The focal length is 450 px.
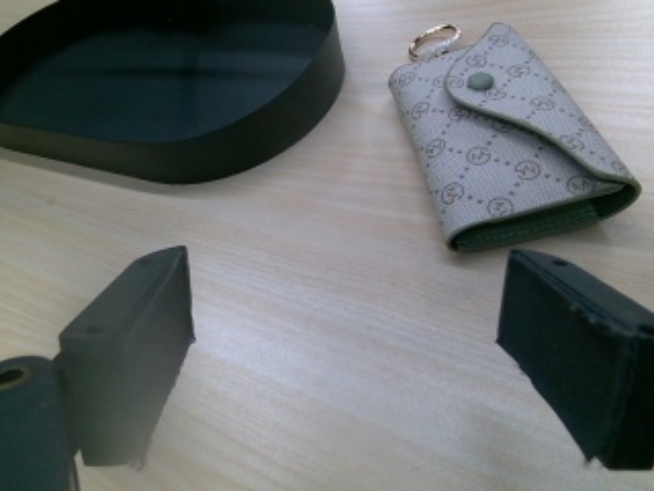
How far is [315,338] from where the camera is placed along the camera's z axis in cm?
16.5

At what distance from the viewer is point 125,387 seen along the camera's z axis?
0.065m

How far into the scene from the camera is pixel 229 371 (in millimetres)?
165

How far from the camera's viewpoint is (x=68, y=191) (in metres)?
0.250

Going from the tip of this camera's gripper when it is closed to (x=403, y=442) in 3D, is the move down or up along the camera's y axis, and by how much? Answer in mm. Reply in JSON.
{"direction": "down", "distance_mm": 55}

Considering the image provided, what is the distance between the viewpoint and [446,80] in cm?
19.0

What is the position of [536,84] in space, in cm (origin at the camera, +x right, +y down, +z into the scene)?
(8.3, -6.4, 18.0)

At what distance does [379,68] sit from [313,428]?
0.194m

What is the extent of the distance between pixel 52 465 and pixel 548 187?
0.526 ft

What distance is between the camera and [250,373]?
0.163 meters

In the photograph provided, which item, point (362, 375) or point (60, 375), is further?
point (362, 375)

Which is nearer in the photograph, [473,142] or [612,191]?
[612,191]

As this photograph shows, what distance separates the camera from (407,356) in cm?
15.4

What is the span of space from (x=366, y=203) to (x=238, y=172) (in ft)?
0.236

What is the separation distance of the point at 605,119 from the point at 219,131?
170mm

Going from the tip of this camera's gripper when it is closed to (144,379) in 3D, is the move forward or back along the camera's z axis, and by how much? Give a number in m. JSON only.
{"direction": "back", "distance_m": 0.041}

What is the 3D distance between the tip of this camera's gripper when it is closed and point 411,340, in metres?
0.058

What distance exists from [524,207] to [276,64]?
18.1 cm

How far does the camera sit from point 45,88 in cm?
32.9

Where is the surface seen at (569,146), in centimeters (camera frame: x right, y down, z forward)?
(8.3, -3.4, 15.6)

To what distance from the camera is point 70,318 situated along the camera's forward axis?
195mm

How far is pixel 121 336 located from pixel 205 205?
0.160 m

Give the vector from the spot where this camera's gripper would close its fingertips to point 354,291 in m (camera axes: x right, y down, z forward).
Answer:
(0.007, 0.011, 0.060)

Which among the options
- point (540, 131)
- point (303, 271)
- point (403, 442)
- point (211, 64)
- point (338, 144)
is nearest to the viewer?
point (403, 442)

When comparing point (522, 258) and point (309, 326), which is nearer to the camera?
point (522, 258)

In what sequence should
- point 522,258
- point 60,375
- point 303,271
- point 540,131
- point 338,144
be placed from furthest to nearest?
1. point 338,144
2. point 303,271
3. point 540,131
4. point 522,258
5. point 60,375

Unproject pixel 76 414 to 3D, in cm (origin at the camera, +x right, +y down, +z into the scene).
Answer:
(-3.8, 2.5, 6.5)
